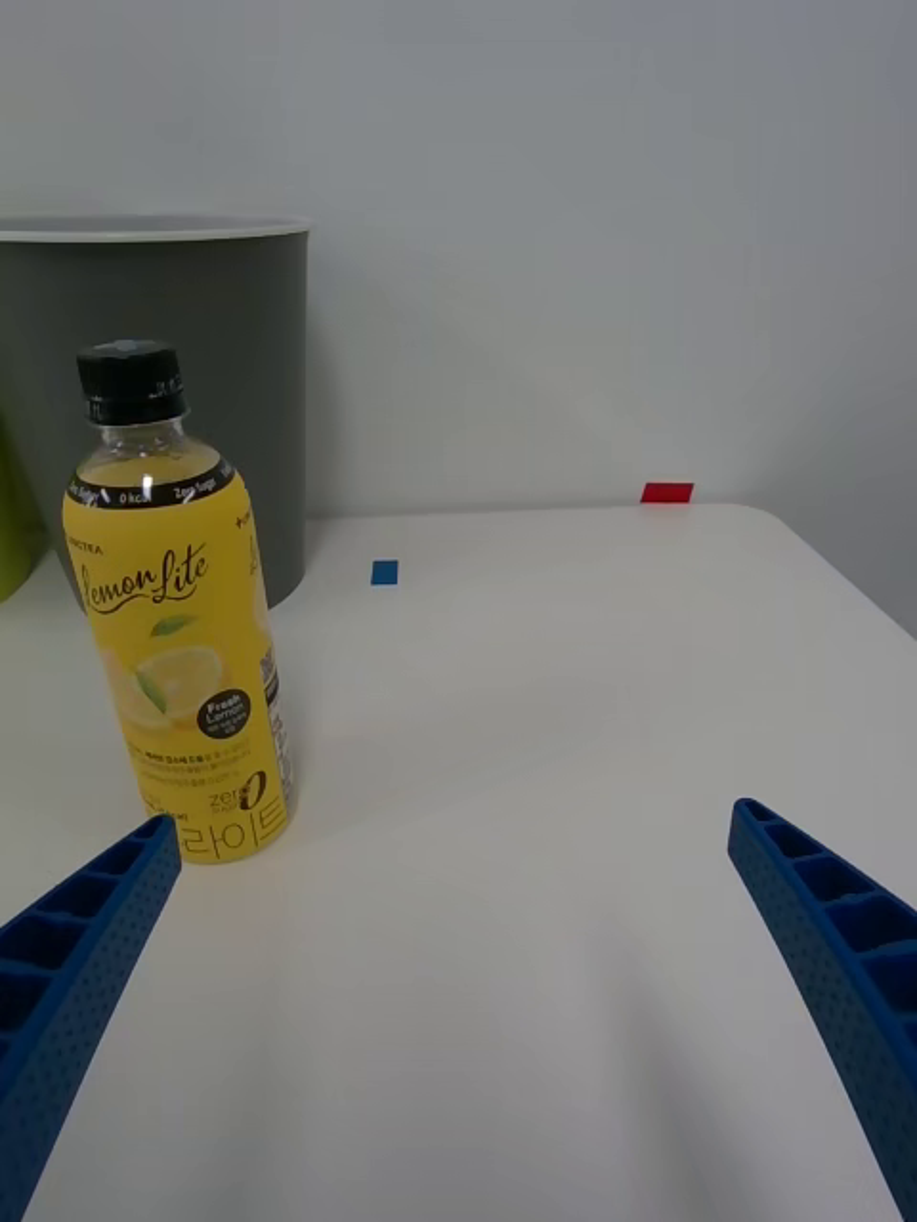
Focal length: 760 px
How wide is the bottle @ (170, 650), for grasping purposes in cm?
6.1
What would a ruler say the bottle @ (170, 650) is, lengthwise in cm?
20.5
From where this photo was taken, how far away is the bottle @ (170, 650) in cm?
25.7
